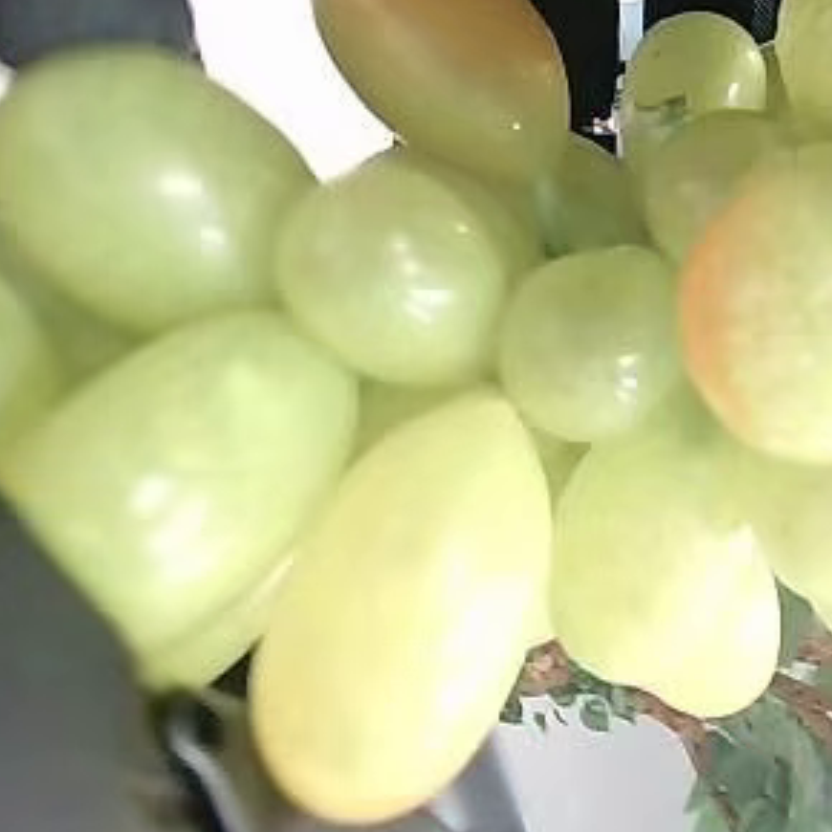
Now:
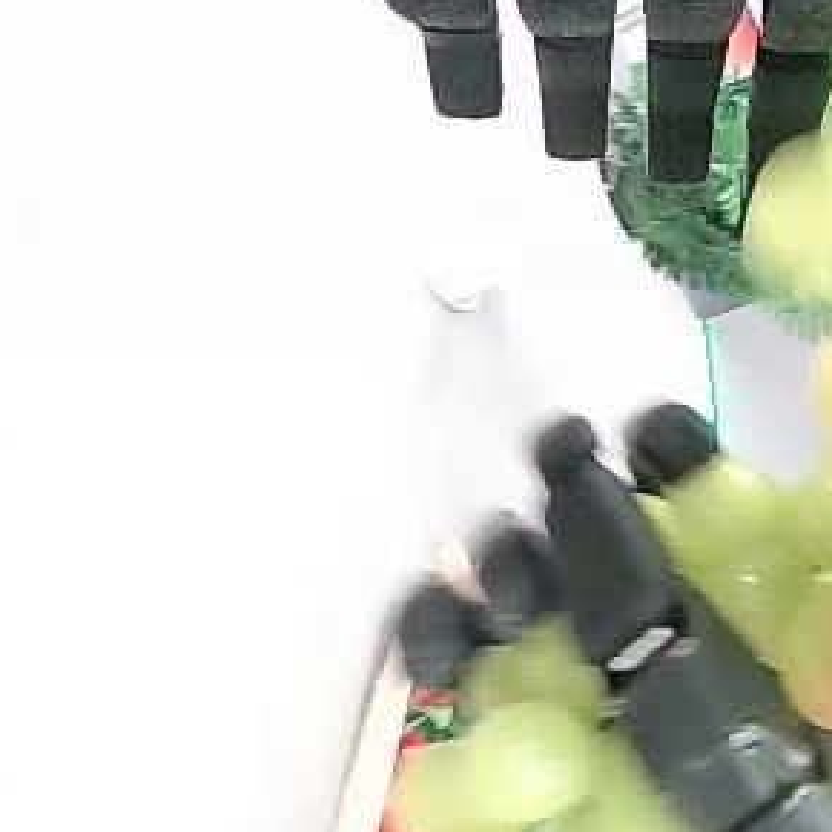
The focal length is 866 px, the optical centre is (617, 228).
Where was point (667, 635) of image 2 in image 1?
hidden
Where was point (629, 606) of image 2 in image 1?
hidden
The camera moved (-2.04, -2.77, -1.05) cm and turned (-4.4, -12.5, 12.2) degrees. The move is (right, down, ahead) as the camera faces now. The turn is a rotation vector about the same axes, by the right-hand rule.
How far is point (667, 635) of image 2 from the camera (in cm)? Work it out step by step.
Match in image 1: hidden, so can't triangulate
Estimated depth: about 16.4 cm
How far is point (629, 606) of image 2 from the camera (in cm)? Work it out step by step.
Match in image 1: hidden, so can't triangulate
Estimated depth: about 16.3 cm
